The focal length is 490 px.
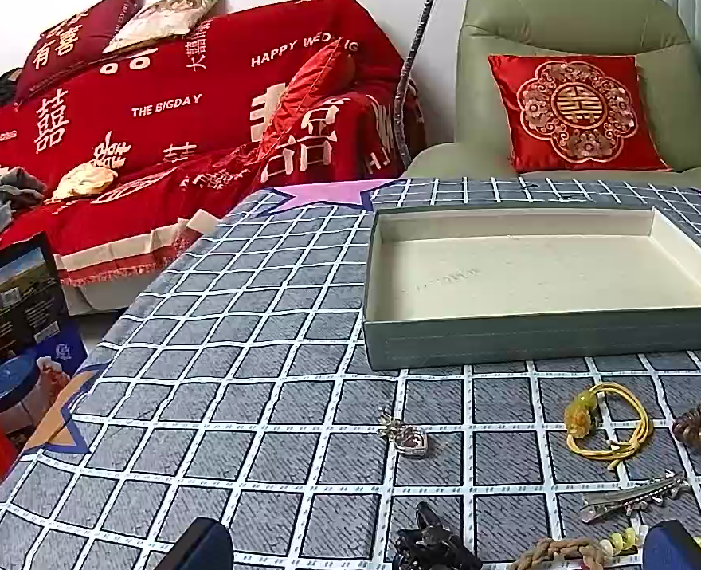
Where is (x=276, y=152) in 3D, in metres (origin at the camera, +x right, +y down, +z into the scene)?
(-0.174, -0.306, 1.099)

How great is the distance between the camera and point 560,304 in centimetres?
33.9

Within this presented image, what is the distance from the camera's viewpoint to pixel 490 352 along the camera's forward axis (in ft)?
0.95

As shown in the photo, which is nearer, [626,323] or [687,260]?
[626,323]

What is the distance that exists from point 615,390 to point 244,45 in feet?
5.74

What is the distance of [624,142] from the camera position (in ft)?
3.45

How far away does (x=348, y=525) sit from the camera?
0.670 feet

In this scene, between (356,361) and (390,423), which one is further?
(356,361)

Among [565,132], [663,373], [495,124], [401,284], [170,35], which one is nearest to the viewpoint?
[663,373]

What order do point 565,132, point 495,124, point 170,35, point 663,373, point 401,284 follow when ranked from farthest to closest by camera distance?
point 170,35 → point 495,124 → point 565,132 → point 401,284 → point 663,373

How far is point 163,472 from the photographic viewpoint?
0.25 metres

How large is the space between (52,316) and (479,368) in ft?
2.01

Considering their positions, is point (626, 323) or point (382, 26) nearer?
point (626, 323)

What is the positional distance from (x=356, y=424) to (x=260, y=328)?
0.14 metres

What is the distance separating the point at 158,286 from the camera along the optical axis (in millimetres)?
470

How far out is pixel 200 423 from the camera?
0.28 meters

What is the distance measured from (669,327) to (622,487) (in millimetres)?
129

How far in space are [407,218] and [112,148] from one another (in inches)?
67.36

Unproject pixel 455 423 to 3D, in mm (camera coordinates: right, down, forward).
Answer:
(56, 74, 253)

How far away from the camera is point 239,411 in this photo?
289 millimetres

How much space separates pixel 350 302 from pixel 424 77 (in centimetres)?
157.7

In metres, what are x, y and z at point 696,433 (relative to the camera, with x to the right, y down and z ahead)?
(0.179, 0.071, 0.201)

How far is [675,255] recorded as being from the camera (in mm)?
395
